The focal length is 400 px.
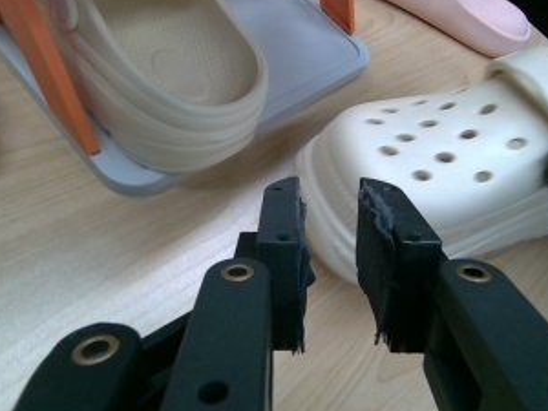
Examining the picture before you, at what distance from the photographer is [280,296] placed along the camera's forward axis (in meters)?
0.081

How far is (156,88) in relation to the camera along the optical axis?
7.26 inches

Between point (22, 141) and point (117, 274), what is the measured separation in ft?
0.307

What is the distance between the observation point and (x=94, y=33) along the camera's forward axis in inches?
7.45

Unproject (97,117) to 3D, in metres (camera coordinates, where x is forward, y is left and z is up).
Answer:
(0.217, 0.095, 0.047)

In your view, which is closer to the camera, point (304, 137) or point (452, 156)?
point (452, 156)

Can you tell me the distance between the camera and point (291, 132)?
0.921 ft

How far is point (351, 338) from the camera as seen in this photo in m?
0.219

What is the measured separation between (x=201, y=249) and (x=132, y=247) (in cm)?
3.6

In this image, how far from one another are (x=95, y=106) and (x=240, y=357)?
0.191 m

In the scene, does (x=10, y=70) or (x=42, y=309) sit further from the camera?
(x=10, y=70)

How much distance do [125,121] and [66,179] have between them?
5.1cm

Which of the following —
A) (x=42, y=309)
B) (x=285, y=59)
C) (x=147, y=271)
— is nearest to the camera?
(x=42, y=309)

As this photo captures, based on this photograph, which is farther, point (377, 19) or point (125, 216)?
point (377, 19)

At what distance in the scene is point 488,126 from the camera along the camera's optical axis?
200mm

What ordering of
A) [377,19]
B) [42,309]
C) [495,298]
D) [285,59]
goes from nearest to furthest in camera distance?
[495,298] < [42,309] < [285,59] < [377,19]

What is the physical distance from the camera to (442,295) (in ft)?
0.232

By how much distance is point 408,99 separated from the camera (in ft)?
0.734

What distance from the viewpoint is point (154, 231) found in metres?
0.218

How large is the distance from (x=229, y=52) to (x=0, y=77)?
0.135 metres

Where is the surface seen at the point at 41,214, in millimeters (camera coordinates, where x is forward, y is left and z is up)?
(205, 118, -5)

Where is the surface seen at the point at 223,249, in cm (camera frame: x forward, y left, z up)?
(22.4, 2.8, -2.5)

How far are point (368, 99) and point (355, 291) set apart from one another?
0.544 ft
